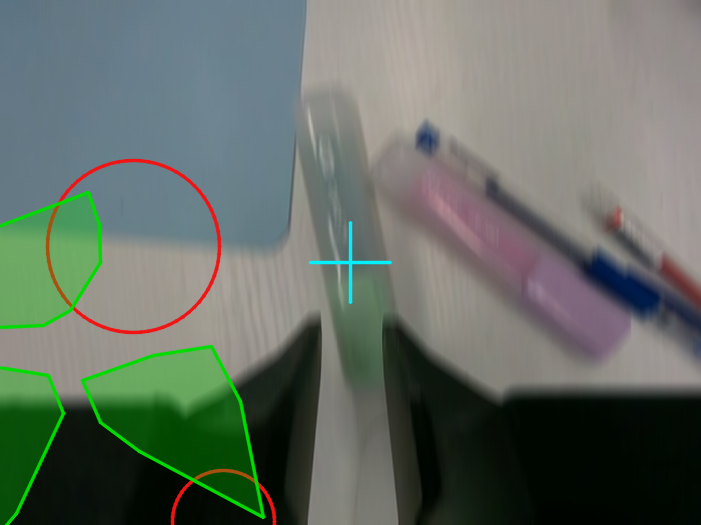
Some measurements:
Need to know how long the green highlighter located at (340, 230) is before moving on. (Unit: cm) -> 11.9
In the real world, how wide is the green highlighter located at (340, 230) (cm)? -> 2.6
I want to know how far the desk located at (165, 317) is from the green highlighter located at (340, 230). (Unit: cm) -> 8.7
